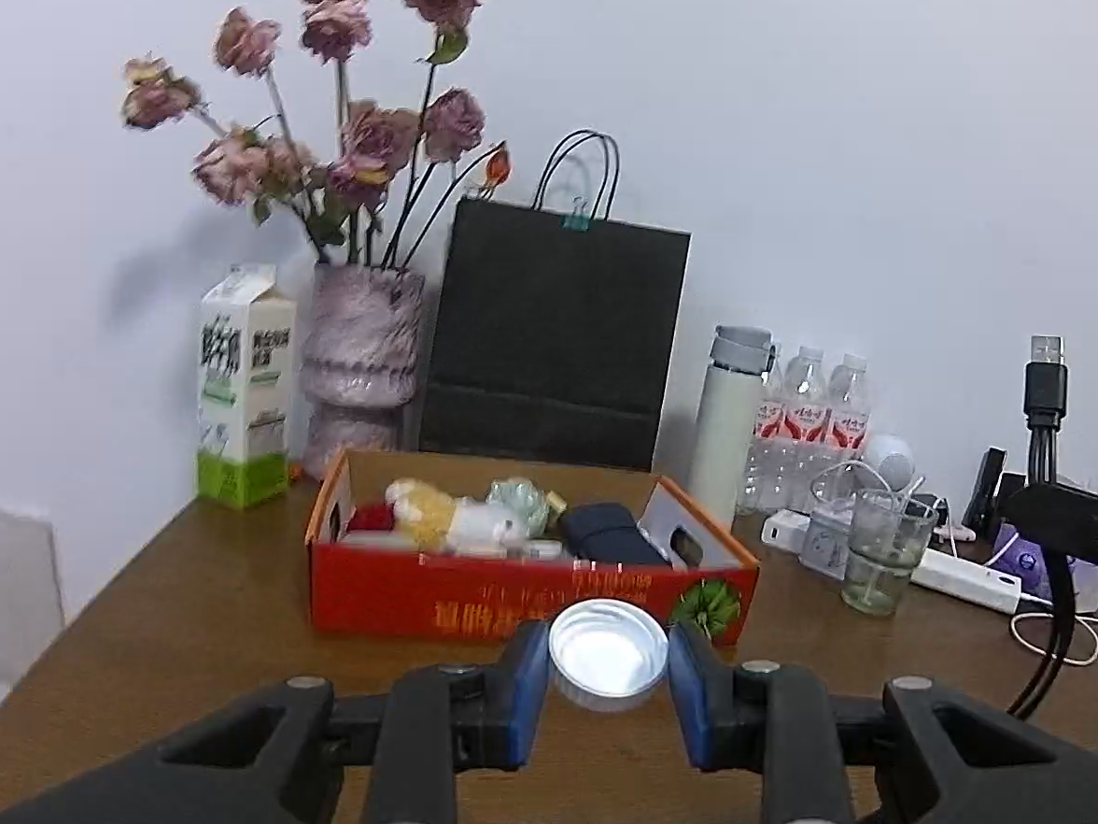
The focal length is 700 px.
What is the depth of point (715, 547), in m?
0.585
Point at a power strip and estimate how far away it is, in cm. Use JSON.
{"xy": [965, 573], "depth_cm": 71.6}
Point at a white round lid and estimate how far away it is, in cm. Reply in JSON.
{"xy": [606, 650], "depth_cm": 15.3}
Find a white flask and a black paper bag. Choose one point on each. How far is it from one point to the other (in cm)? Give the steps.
White flask: pixel (730, 419), depth ≈ 73.9 cm
Black paper bag: pixel (555, 333), depth ≈ 72.8 cm
Gap in the image plane ≈ 20.7 cm
Depth gap = 73.9 − 72.8 = 1.1 cm
Straight-line distance = √(gap in the image plane² + depth gap²) = √(20.7² + 1.1²) = 20.7 cm
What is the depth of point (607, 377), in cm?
74.3
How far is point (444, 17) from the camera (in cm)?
47.3
